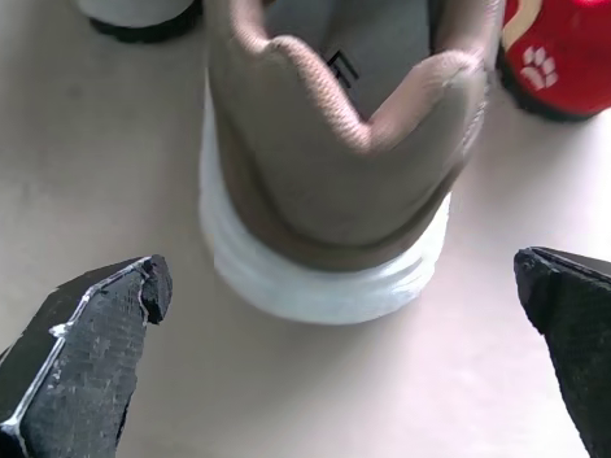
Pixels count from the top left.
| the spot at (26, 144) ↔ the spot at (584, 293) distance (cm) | 18.8 |
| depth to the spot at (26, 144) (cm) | 18.6 |
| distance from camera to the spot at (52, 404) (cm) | 6.2 |
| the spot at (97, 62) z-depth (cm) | 19.3 |
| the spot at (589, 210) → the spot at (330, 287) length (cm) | 11.3 |
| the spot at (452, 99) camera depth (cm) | 9.2 |
